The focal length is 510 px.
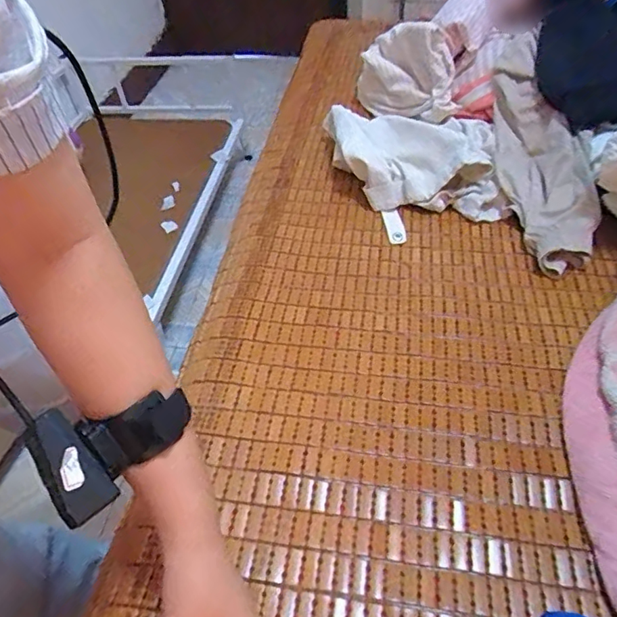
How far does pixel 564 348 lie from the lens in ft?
1.912

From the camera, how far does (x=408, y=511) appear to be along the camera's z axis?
1.520 feet

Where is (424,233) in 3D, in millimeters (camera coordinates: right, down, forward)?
(170, -110, 745)

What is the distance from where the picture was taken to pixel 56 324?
12.18 inches

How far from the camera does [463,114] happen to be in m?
0.850

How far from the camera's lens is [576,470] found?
0.474m

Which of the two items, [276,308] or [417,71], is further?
[417,71]

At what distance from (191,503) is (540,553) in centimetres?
30.6

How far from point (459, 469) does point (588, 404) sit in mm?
151

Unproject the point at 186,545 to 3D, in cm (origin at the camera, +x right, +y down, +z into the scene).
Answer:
(-7.9, 15.3, 32.6)

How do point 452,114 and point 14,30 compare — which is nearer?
point 14,30

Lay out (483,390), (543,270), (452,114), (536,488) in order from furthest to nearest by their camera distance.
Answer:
(452,114), (543,270), (483,390), (536,488)

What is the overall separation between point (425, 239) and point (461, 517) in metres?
0.401

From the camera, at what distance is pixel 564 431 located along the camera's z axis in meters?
0.503

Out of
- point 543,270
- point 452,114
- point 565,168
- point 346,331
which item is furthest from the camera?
point 452,114

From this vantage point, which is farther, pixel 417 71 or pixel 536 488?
pixel 417 71

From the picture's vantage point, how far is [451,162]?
744 millimetres

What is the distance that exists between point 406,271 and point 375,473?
29.8cm

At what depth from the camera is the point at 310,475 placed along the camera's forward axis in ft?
1.602

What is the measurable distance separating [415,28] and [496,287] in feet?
1.701

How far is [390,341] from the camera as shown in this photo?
0.600 metres

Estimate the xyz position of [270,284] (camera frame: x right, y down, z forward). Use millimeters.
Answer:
(-50, -32, 676)
